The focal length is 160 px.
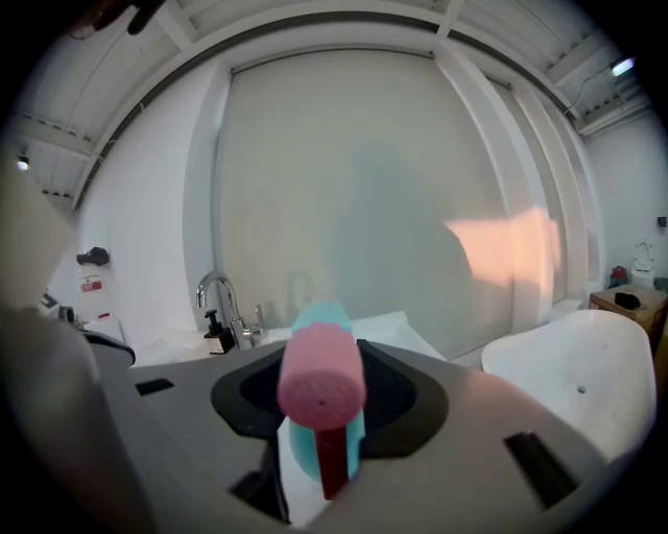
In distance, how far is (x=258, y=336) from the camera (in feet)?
1.35

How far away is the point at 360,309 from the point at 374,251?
0.773 ft

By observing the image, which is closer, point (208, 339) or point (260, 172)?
point (208, 339)

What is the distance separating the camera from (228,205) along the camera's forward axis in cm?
61.5

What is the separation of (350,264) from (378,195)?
310mm

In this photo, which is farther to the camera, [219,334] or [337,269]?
[337,269]

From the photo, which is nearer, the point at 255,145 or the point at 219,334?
the point at 219,334

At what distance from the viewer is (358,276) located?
2.009ft

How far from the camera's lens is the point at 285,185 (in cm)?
61.1

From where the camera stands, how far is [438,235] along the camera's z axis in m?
0.61

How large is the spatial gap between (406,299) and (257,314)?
1.828 ft

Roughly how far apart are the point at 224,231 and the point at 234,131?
1.871 feet

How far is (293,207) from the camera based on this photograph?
0.61m

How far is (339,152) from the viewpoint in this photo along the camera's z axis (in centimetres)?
60.9

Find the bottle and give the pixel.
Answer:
[319,388]

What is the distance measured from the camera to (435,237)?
24.09 inches

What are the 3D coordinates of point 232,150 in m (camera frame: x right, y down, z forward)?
(-0.524, -0.578, 0.614)

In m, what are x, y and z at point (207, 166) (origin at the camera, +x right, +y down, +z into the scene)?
(-0.647, -0.495, 0.589)
